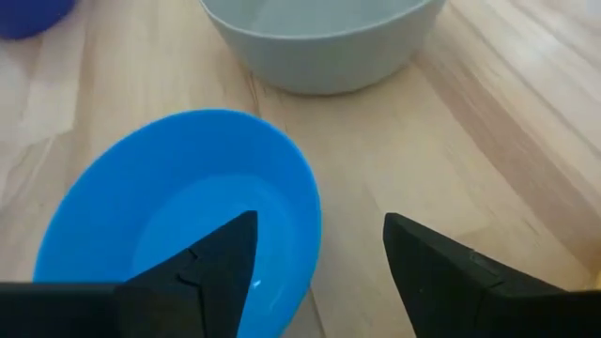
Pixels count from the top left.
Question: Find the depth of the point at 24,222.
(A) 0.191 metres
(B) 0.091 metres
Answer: (A) 0.191 metres

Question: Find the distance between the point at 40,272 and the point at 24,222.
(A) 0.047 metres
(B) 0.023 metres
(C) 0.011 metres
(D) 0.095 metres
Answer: (D) 0.095 metres

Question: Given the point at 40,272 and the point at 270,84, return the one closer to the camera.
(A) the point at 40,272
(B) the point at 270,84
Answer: (A) the point at 40,272

